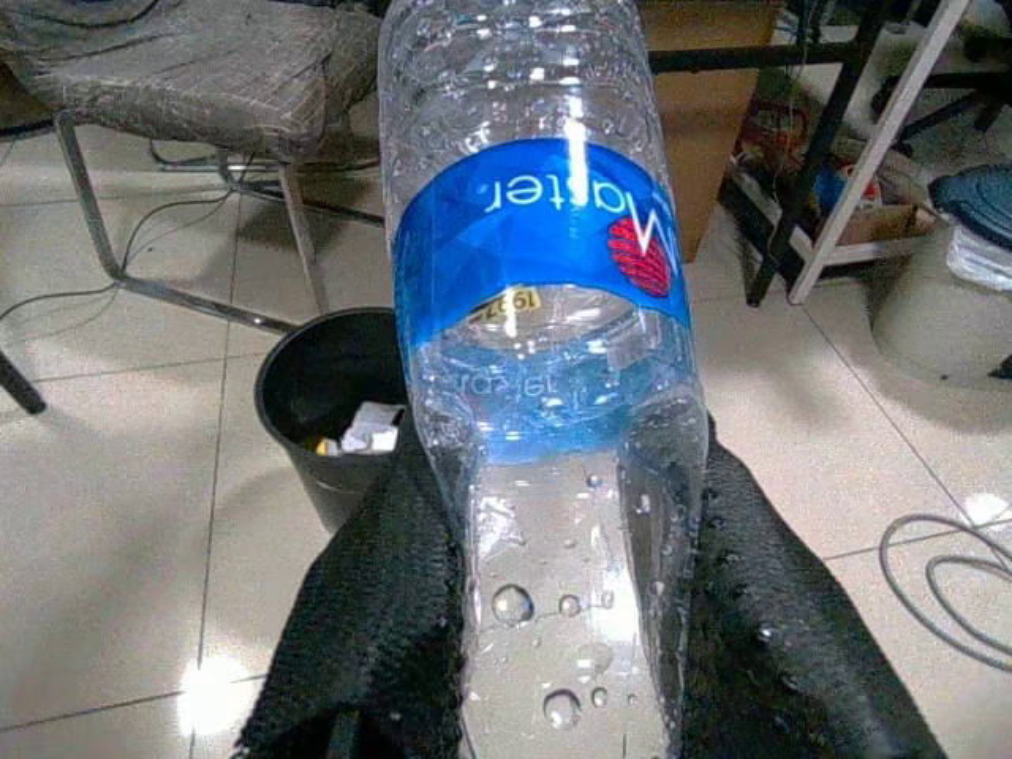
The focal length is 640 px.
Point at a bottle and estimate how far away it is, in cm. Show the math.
Position in the image: (546, 331)
Edges: (409, 397), (692, 354)
Size in pixels = sqrt((692 - 409)^2 + (397 - 354)^2) = 286 px
True size: about 3.7 cm
Depth = focal length * true size / size in pixels = 640 * 3.7 / 286 = 8.3 cm
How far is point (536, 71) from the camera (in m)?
0.095
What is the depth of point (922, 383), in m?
1.083
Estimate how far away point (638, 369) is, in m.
0.078
